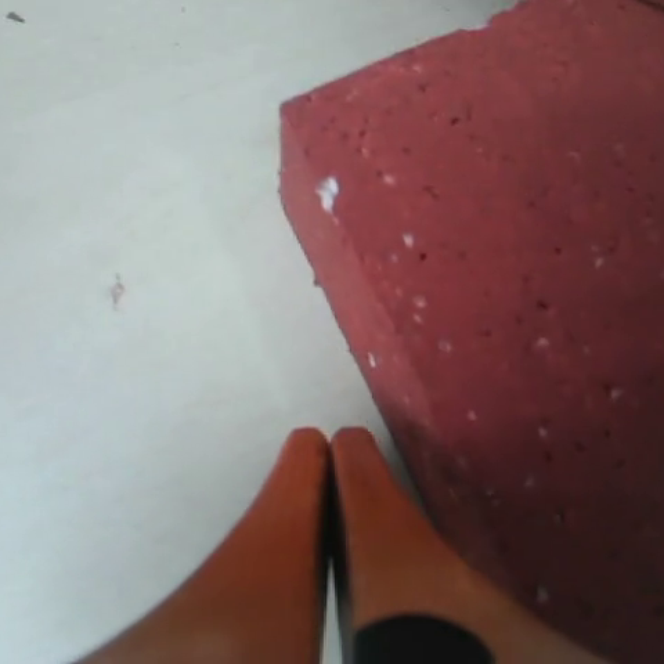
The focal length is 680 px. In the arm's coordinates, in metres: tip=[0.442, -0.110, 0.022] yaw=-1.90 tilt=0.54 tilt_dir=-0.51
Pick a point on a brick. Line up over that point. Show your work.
Brick: at (524, 201)
Going straight down, the gripper lands at: (311, 468)
Gap right in the image ~ 0.031 m
Gap up in the image ~ 0.048 m
Image right, in the arm's axes = (cos(yaw), sin(yaw)) = (cos(-1.90), sin(-1.90)) = (-0.323, -0.946)
Image up, in the arm's axes = (-sin(yaw), cos(yaw)) = (0.946, -0.323)
Move = gap right * image right + gap up * image up = 0.031 * (-0.323, -0.946) + 0.048 * (0.946, -0.323) = (0.035, -0.045) m
Target = tip + move = (0.442, -0.110) + (0.035, -0.045) = (0.477, -0.155) m
Length of the move = sqrt(0.035**2 + (-0.045)**2) = 0.057 m
Lined up before the move (within 0.02 m)? 0.057 >= 0.02, so no
